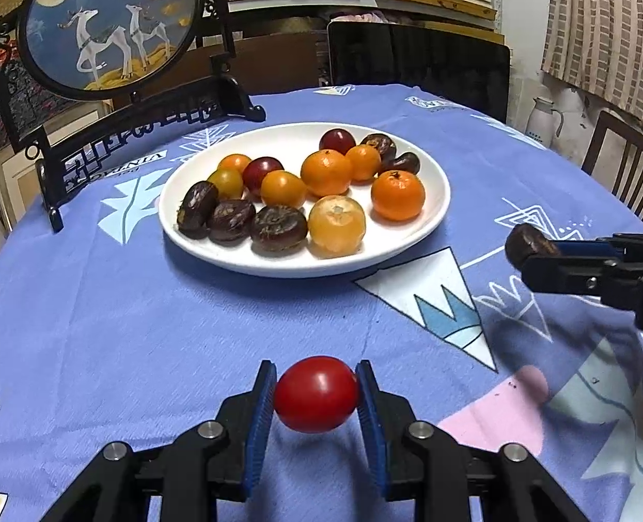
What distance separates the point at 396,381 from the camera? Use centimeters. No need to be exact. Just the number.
16
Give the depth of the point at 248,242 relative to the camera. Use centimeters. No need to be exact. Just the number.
24
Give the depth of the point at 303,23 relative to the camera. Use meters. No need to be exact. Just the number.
1.07
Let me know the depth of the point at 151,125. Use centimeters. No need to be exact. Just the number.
44
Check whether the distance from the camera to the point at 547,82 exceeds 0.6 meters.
yes
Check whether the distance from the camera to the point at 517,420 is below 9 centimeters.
no
